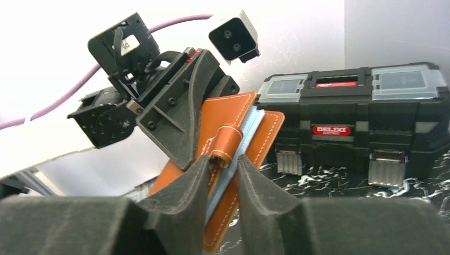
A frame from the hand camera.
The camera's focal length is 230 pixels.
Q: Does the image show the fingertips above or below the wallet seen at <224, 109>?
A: The fingertips appear below the wallet seen at <224, 109> in the image.
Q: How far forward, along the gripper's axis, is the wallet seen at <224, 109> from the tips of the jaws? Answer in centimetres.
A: The fingertips would come level with the wallet seen at <224, 109> after a forward move of 4.6 centimetres.
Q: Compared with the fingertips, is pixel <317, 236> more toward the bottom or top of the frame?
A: Pixel <317, 236> is nearer the bottom of the frame than the fingertips.
